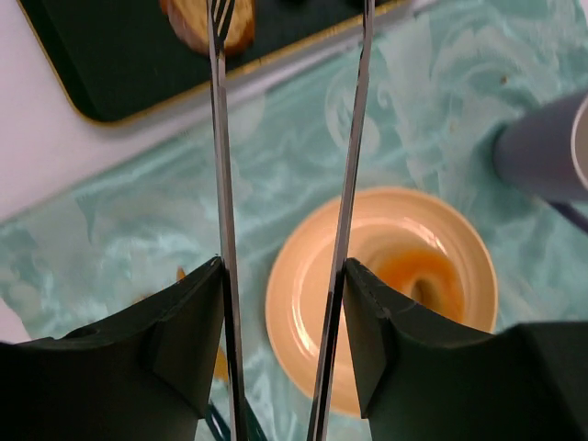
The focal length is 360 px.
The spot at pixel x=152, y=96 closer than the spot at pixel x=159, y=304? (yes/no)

no

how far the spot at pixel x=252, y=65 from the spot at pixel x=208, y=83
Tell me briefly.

Going straight from the spot at pixel x=252, y=65 to the spot at pixel x=208, y=83 covers 3.9 centimeters.

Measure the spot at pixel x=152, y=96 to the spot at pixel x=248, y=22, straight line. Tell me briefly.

The distance from the spot at pixel x=152, y=96 to the spot at pixel x=248, y=22 is 9.8 centimeters.

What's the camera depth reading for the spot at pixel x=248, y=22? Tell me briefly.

Along the camera's viewing axis, the spot at pixel x=248, y=22 is 27.5 centimeters out.

